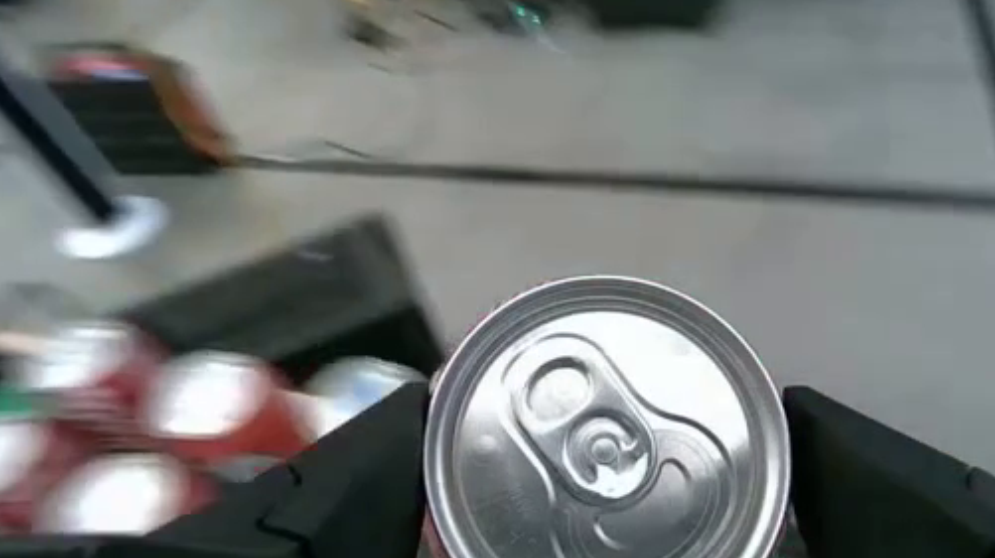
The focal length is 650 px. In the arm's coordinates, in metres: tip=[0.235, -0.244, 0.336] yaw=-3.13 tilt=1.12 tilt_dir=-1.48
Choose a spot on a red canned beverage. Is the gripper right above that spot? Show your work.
Red canned beverage: at (604, 463)
Where the gripper would land: (608, 411)
Gap right in the image ≈ 0.000 m
Gap up in the image ≈ -0.014 m
Image right, in the arm's axes = (cos(yaw), sin(yaw)) = (cos(-3.13), sin(-3.13)) = (-1.000, -0.012)
Image up, in the arm's axes = (-sin(yaw), cos(yaw)) = (0.012, -1.000)
Move = gap right · image right + gap up · image up = 0.000 · (-1.000, -0.012) + (-0.014) · (0.012, -1.000) = (0.000, 0.014) m
Target = tip + move = (0.235, -0.244) + (0.000, 0.014) = (0.235, -0.230) m
Length of the move = √(0.000² + 0.014²) = 0.014 m
Lined up (within 0.02 m)? 0.014 < 0.02, so yes
